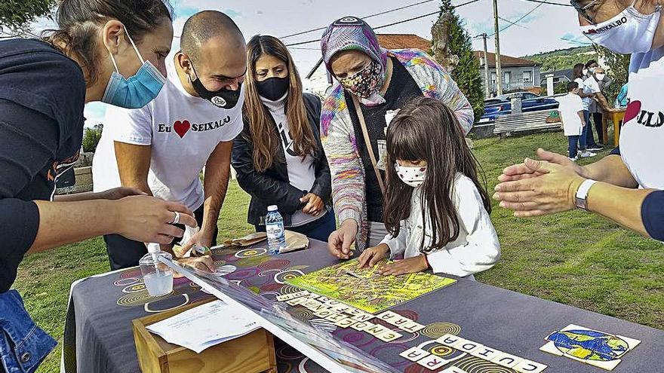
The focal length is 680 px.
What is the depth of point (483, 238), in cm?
182.6
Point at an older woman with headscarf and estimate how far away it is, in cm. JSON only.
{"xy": [370, 120], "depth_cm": 221.2}
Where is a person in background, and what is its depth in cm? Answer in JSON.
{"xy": [181, 135], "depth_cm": 224.7}
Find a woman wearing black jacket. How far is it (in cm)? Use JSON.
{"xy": [282, 145], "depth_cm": 253.3}
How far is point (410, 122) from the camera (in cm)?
195.3
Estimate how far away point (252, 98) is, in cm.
248.8
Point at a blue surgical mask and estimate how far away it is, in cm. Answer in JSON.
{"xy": [133, 84], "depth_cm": 161.3}
